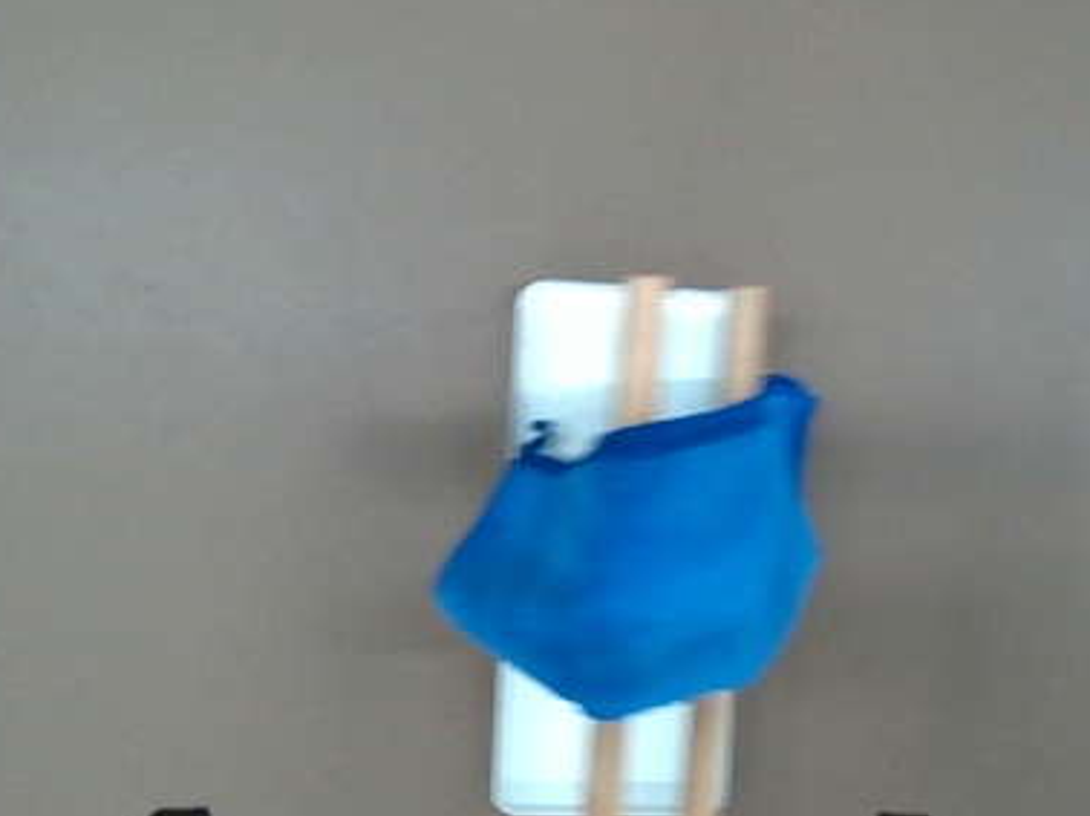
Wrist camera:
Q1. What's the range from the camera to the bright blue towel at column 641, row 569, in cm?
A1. 37.9 cm

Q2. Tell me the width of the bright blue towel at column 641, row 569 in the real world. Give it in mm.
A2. 94 mm

